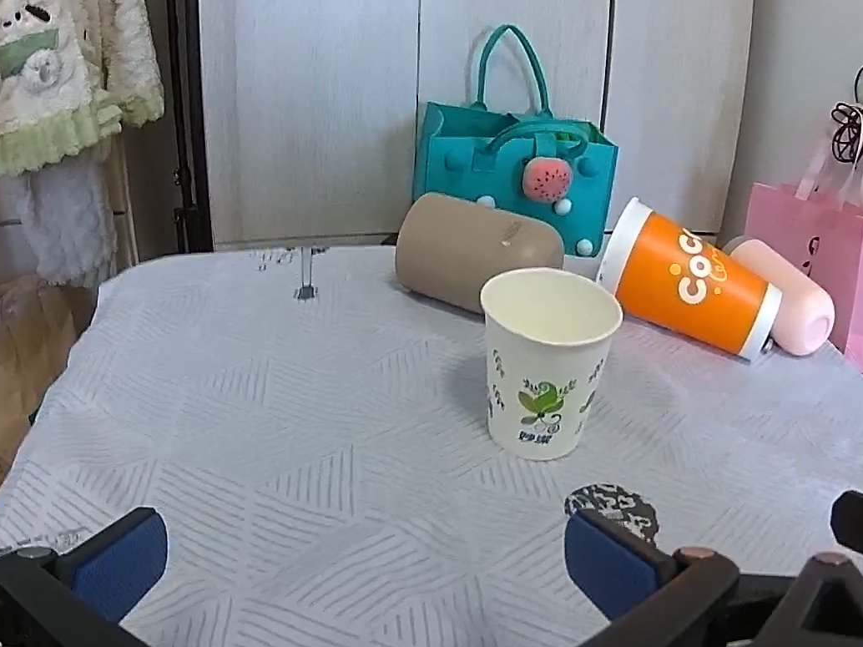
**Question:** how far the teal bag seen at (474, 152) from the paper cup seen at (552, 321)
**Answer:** 58.9 cm.

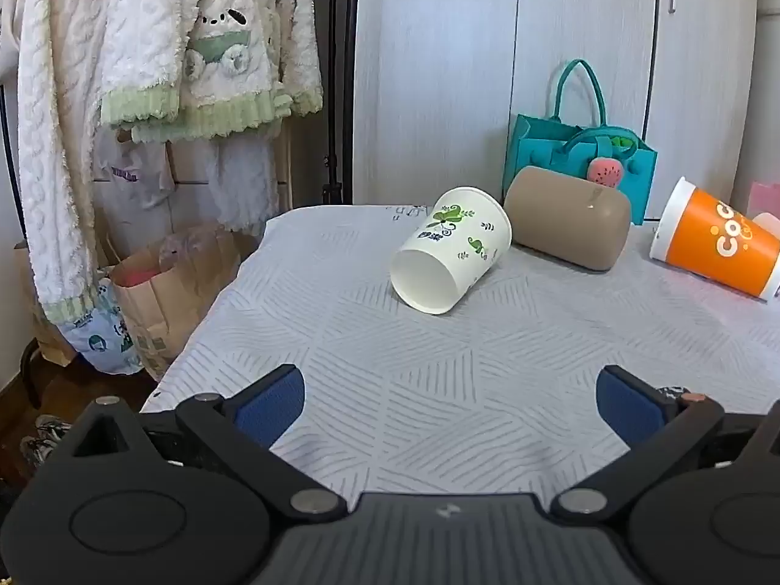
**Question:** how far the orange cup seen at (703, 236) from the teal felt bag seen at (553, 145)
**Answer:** 48.1 cm.

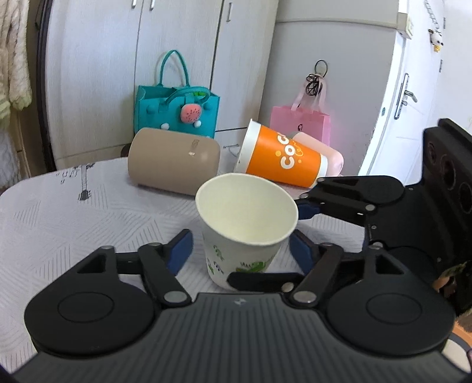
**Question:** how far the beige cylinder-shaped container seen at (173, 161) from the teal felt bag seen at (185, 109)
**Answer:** 48.8 cm.

